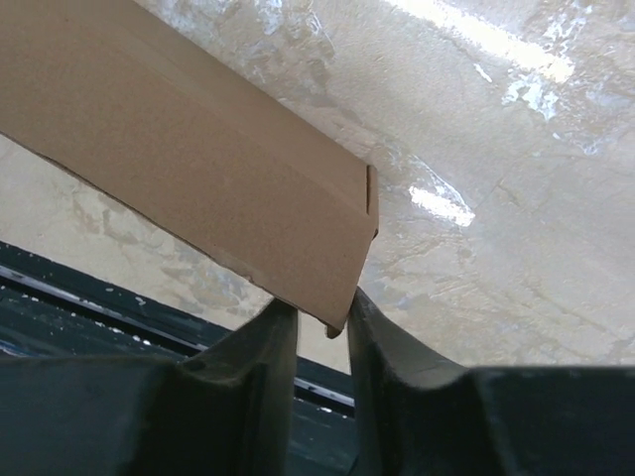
how far is the brown cardboard at x=106, y=93 away from the gripper tips
(Unit: mm) Answer in a sentence.
The fingertips are 98 millimetres from the brown cardboard at x=106, y=93.

